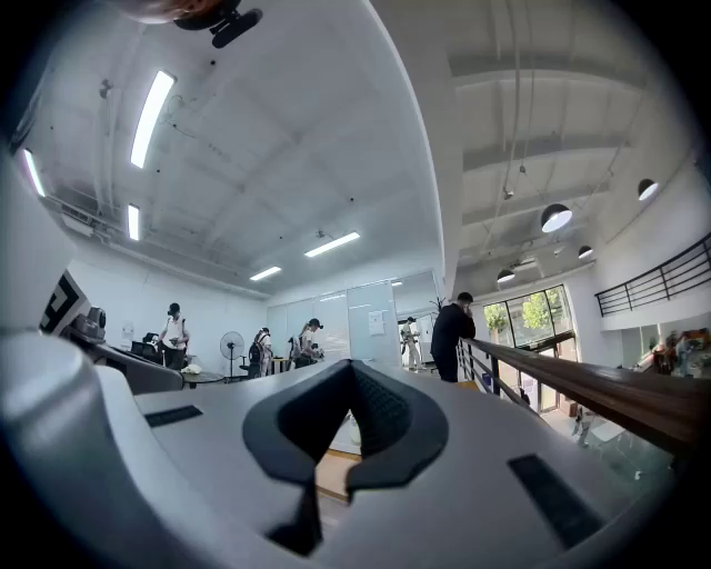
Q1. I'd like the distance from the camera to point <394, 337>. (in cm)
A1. 332.3

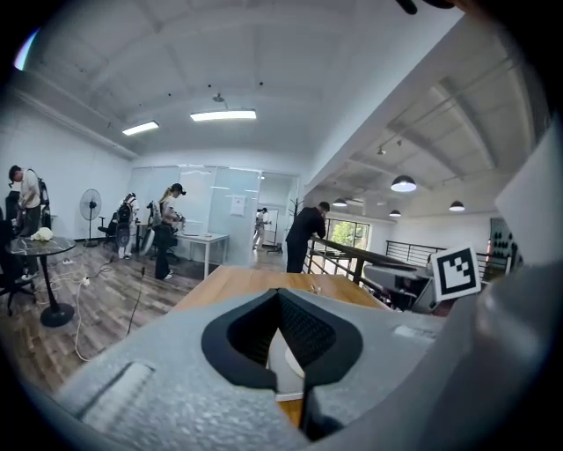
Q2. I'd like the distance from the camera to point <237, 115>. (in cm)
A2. 183.4

